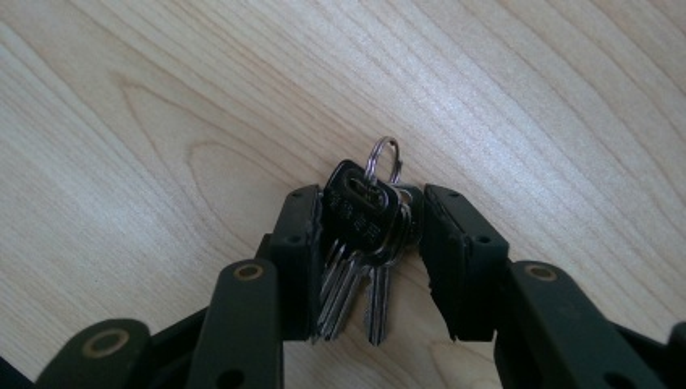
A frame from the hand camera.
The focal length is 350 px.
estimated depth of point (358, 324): 12 cm
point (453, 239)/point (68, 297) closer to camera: point (453, 239)
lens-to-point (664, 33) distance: 10 cm
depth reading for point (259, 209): 11 cm
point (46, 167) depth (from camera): 11 cm
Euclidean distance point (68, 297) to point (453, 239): 13 cm
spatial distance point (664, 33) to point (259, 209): 13 cm
